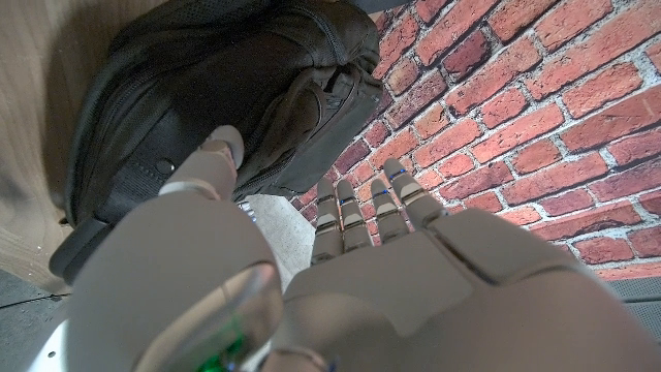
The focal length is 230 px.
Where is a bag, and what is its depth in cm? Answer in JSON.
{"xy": [255, 65], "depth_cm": 19.4}
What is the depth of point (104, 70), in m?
0.15
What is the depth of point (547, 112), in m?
0.49
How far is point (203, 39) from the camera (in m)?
0.20
